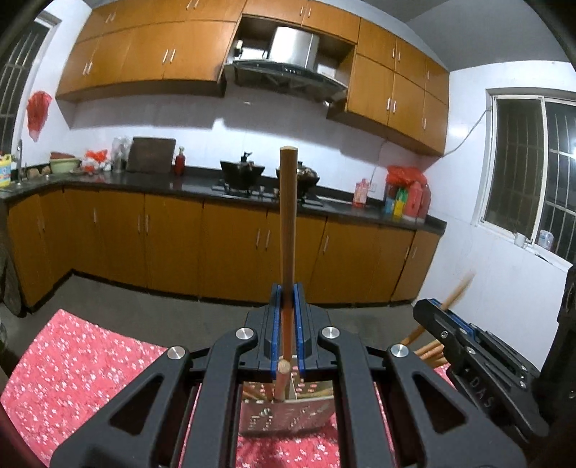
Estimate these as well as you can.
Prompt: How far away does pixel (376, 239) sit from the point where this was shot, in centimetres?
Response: 150 centimetres

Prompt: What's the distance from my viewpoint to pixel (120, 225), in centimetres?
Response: 111 centimetres

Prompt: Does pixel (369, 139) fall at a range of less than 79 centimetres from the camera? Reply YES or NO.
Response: NO

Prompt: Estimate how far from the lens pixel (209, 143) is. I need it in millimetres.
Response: 1581 millimetres

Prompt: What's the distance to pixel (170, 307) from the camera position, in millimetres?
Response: 1263 millimetres

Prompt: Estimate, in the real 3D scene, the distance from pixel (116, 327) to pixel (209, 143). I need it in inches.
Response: 58 inches

